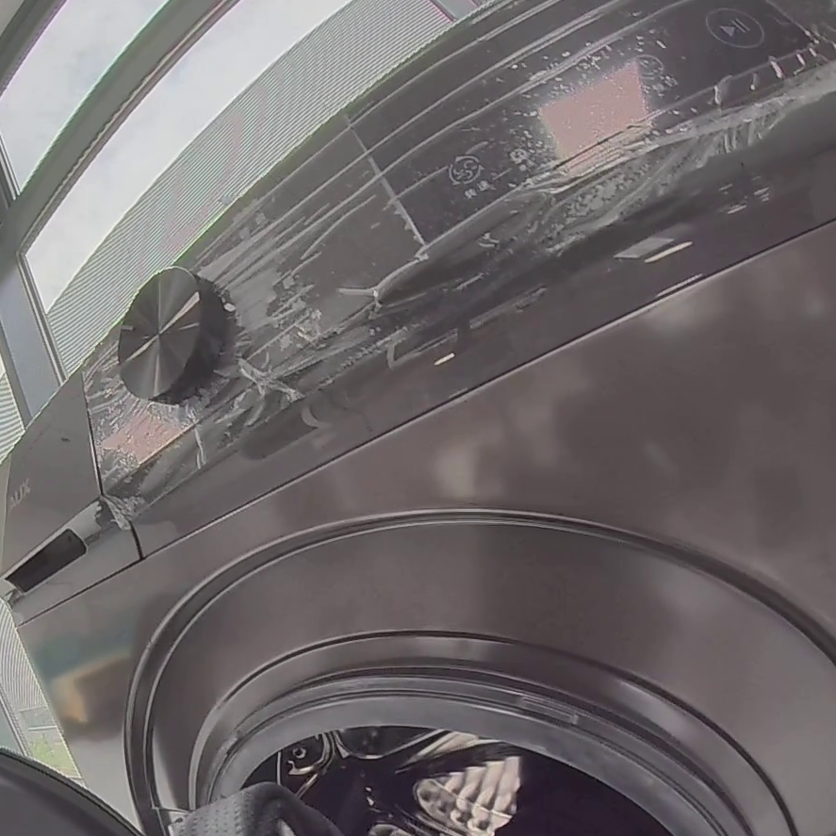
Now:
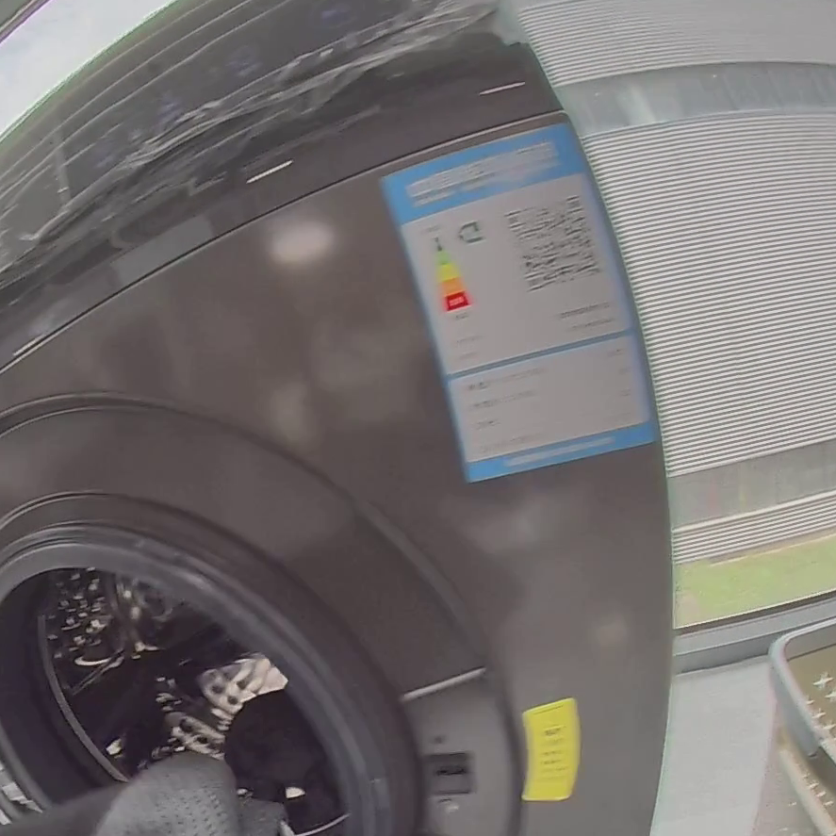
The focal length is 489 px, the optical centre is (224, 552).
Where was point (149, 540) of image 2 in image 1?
[530, 694]
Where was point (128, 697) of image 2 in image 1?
[346, 816]
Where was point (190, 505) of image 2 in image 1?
[598, 649]
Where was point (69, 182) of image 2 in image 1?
[415, 218]
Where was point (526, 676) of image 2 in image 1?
out of view
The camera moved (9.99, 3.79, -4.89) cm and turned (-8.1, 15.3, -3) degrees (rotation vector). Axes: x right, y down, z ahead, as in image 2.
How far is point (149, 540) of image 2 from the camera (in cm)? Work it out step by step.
Match in image 1: (530, 694)
Lens distortion: too large to triangulate
Depth ~ 23.6 cm
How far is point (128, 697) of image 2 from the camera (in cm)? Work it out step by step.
Match in image 1: (346, 816)
Lens distortion: too large to triangulate
Depth ~ 58.1 cm
